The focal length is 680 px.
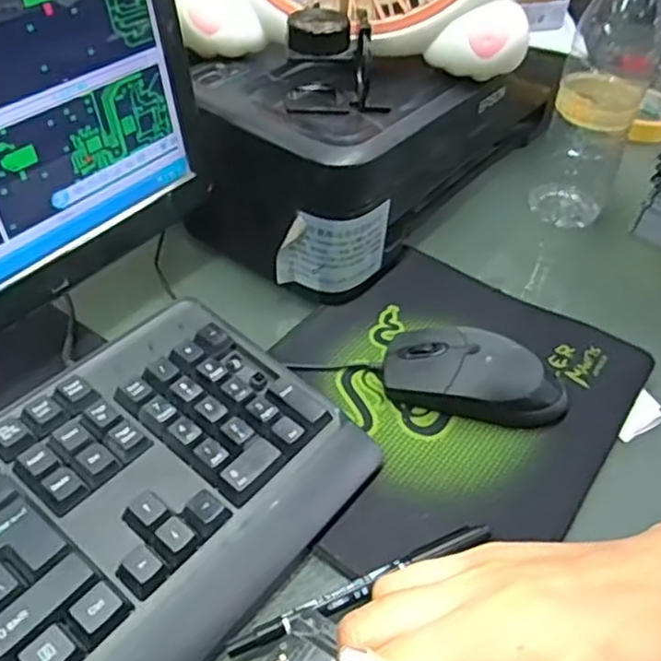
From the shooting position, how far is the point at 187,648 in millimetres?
307

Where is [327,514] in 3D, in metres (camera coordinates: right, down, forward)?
(-0.001, 0.096, 0.361)

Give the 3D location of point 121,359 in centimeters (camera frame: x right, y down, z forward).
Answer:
(-11.9, 1.6, 39.1)

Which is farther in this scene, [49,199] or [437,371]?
[437,371]

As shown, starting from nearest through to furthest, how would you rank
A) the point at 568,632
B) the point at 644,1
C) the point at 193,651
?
the point at 568,632, the point at 193,651, the point at 644,1

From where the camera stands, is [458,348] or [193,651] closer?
[193,651]

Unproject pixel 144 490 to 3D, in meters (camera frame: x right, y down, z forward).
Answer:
(-0.091, 0.078, 0.339)

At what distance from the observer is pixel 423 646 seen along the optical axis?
186 millimetres

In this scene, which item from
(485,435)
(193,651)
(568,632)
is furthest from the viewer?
(485,435)

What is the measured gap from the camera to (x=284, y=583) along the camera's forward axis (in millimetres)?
344

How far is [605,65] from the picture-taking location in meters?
0.524

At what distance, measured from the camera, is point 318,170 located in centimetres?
41.2

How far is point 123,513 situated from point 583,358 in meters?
0.305

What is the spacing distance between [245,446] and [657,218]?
0.403 metres

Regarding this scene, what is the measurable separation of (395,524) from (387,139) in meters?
0.232

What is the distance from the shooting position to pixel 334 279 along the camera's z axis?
47.2 cm

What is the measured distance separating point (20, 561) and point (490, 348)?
0.274 meters

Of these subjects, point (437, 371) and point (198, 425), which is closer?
point (198, 425)

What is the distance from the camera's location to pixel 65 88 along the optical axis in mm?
350

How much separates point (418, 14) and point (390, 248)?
16.0 cm

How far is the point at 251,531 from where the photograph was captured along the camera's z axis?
341 mm

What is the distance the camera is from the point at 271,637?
0.315 meters

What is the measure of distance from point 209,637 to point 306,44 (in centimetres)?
32.7
